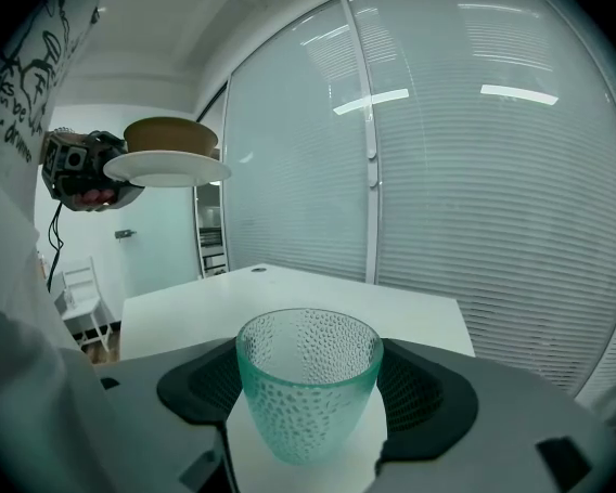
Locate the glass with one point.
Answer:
(310,399)

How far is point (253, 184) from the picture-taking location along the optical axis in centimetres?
94.7

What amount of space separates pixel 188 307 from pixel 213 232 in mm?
2096

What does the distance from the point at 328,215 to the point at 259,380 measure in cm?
64.3

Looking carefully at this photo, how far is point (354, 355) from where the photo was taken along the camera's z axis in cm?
8.8

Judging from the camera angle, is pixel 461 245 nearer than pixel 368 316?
No

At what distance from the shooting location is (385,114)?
464 mm

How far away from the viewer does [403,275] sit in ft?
1.642

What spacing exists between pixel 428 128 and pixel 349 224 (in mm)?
431

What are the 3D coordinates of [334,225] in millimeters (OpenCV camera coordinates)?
(106, -83, 652)

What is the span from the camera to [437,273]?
1.418 ft

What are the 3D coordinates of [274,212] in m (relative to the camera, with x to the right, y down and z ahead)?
(-0.175, -0.179, 0.857)

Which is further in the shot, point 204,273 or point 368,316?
point 204,273

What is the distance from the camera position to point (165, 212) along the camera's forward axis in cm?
149.0

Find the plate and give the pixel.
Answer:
(168, 168)

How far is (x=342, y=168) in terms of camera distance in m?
0.601

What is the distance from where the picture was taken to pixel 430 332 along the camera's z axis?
0.236 metres

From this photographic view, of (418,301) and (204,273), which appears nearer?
(418,301)

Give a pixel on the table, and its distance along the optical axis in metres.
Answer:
(287, 295), 0.441 metres

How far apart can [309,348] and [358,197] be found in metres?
0.568
